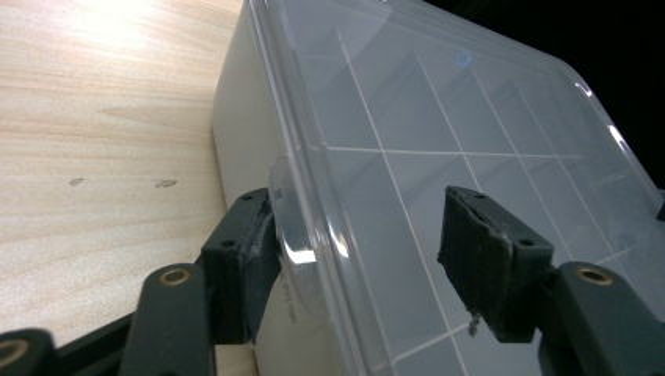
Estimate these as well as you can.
What's the distance from my viewpoint to the lid at <438, 118>, in centimeters? Answer: 19.1 centimeters
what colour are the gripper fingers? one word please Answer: black
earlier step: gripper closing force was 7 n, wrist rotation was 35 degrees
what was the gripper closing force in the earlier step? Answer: the gripper closing force was 7 n.
The point at <312, 22> is further than the point at <52, 162> by how much, in centimeters? Answer: 2.7 centimeters
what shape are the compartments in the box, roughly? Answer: roughly rectangular
Does the point at <149, 44> fall at a range of less than 10 centimeters from the camera? Answer: No
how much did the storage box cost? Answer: can't tell from the photo
